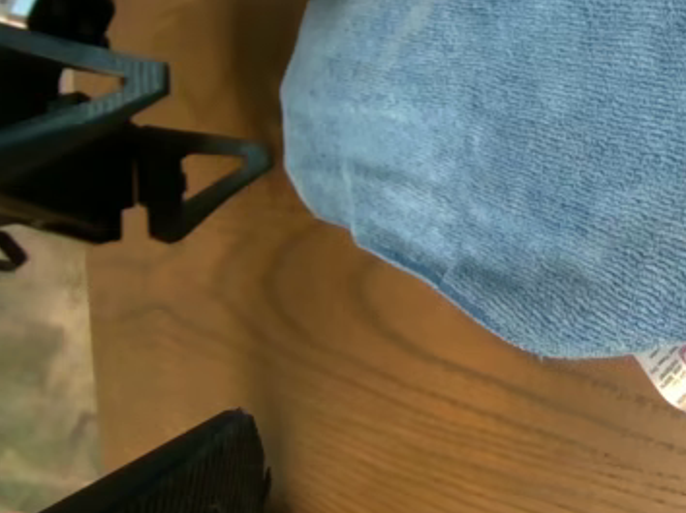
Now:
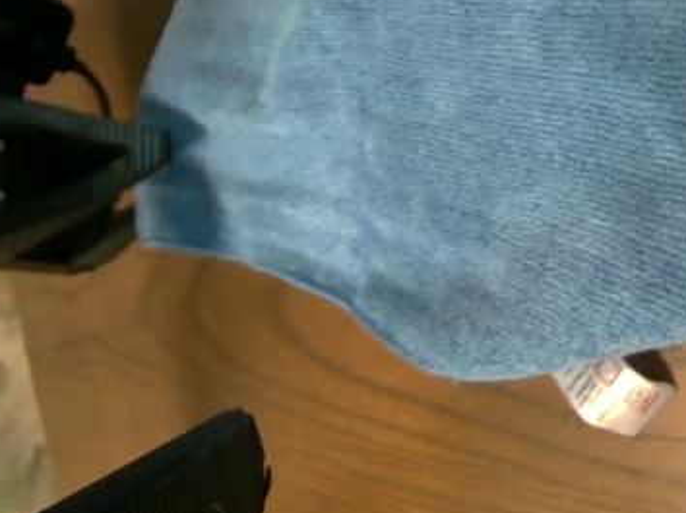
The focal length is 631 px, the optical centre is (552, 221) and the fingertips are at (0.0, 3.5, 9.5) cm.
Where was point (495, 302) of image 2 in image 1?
[589, 286]
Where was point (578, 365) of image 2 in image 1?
[664, 349]
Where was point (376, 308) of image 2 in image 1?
[466, 287]
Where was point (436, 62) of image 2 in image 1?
[554, 67]
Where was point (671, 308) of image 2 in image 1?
out of view
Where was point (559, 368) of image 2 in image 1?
[645, 350]
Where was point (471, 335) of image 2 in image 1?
[564, 314]
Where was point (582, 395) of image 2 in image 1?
[665, 377]
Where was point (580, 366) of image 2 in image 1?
[665, 350]
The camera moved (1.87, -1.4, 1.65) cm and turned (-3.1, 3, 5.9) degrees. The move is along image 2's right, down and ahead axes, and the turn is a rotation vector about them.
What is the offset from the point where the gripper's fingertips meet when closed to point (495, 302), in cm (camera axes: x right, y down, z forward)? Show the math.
Same point in image 1: (589, 286)
Lens distortion: small
Without the rotation = (589, 286) rotated by (3.1, -3, -5.9) degrees = (561, 249)
Disparity in x = 561 - 495 = 66 px
Pixels from centre = 561 - 552 = 9 px
Depth = (focal length * move right - pixels from centre * move ahead) / disparity = (631 * 1.87 - 9 * 1.65) / 66 = (1179.97 - 14.85) / 66 = 1165.12 / 66 = 17.7 cm
Right of the camera = (x - centre x) * depth / focal length = (495 - 552) * 17.7 / 631 = -1.6 cm
Down from the camera = (y - centre y) * depth / focal length = (302 - 221) * 17.7 / 631 = 2.3 cm
Offset = (right, down, depth) - fingertips = (-1.6, 2.3, 17.7) - (0.0, 3.5, 9.5) = (-1.6, -1.2, 8.2) cm
Between the fingers? no
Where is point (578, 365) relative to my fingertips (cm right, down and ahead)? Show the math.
Same point in image 1: (664, 349)
Lens distortion: small
Without the rotation = (664, 349) rotated by (3.1, -3, -5.9) degrees = (640, 303)
Disparity in x = 640 - 578 = 62 px
Pixels from centre = 640 - 552 = 88 px
Depth = (focal length * move right - pixels from centre * move ahead) / disparity = (631 * 1.87 - 88 * 1.65) / 62 = (1179.97 - 145.2) / 62 = 1034.77 / 62 = 16.7 cm
Right of the camera = (x - centre x) * depth / focal length = (578 - 552) * 16.7 / 631 = 0.7 cm
Down from the camera = (y - centre y) * depth / focal length = (365 - 221) * 16.7 / 631 = 3.8 cm
Offset = (right, down, depth) - fingertips = (0.7, 3.8, 16.7) - (0.0, 3.5, 9.5) = (0.7, 0.3, 7.2) cm
Between the fingers? no
